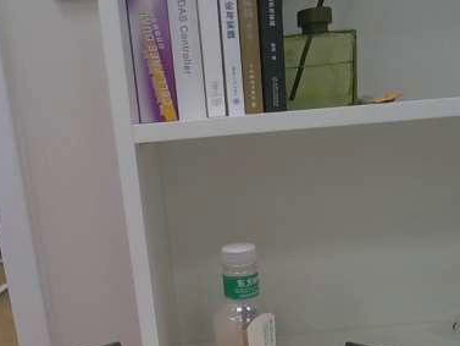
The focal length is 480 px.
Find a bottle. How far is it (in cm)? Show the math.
Position in the image: (238, 311)
Opposite edges: (215, 316), (253, 319)
Size in the image = sqrt((253 - 215)^2 + (319 - 316)^2) = 38 px
Real size ≈ 4.5 cm
Distance = focal length * real size / size in the image = 480 * 4.5 / 38 = 56.8 cm
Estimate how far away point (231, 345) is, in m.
0.547
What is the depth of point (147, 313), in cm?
51.2
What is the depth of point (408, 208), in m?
0.733
